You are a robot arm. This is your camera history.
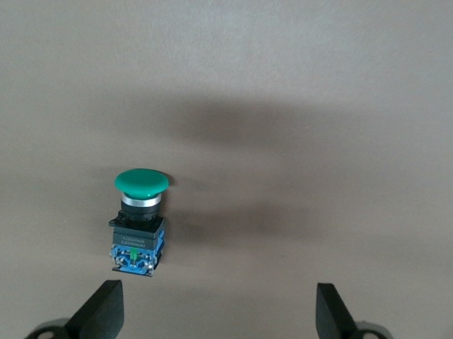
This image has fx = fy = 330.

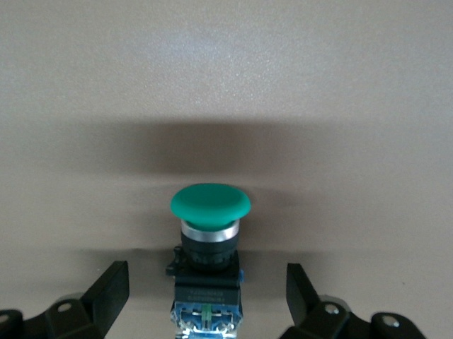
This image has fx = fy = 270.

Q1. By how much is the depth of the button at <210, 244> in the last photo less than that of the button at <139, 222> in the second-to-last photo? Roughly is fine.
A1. 12 cm

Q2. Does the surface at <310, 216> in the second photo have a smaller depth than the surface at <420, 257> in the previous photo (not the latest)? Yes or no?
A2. yes

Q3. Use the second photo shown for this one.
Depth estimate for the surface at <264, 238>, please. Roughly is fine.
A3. about 16 cm

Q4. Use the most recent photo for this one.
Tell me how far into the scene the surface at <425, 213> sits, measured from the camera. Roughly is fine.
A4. about 16 cm

